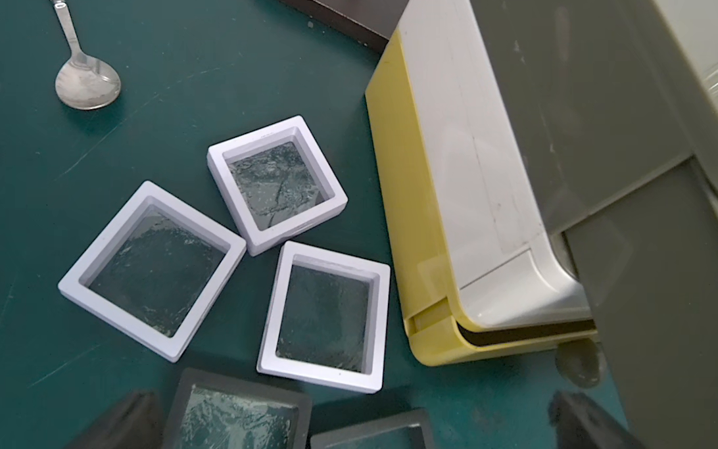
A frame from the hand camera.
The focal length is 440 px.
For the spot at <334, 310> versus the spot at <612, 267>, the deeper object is the spot at <334, 310>.
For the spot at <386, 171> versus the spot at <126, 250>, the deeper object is the spot at <386, 171>.
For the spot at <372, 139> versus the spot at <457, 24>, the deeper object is the spot at <372, 139>.
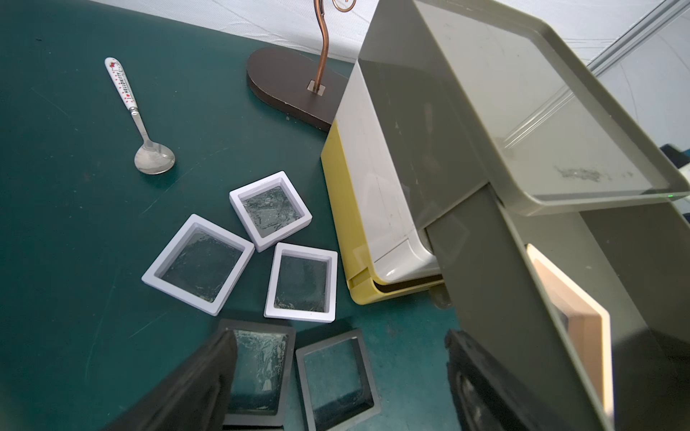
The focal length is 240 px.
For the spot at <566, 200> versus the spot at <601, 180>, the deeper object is the spot at <601, 180>.
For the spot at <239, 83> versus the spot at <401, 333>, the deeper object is the spot at <239, 83>.
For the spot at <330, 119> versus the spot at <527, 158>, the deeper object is the spot at <330, 119>.
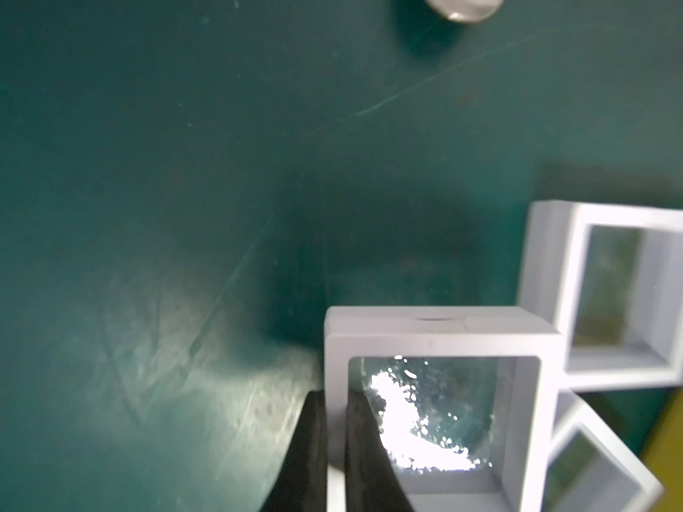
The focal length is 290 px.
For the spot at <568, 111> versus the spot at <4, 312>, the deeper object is the spot at <568, 111>.
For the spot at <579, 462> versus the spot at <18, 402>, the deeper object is the spot at <579, 462>.
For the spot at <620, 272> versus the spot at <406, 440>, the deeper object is the spot at <620, 272>.
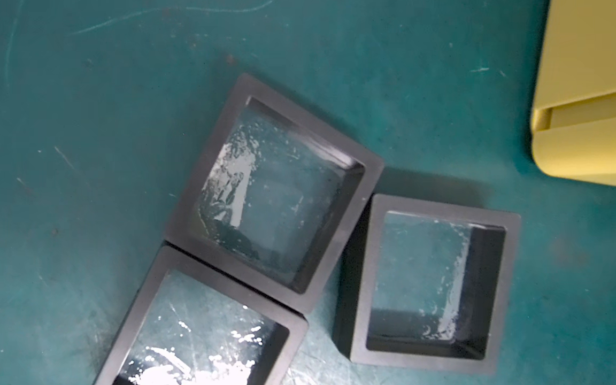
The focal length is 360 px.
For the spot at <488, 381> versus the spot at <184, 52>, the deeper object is the spot at <488, 381>.
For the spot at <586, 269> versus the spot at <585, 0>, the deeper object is the spot at <586, 269>.
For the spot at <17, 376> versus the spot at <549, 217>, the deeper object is the spot at <549, 217>.
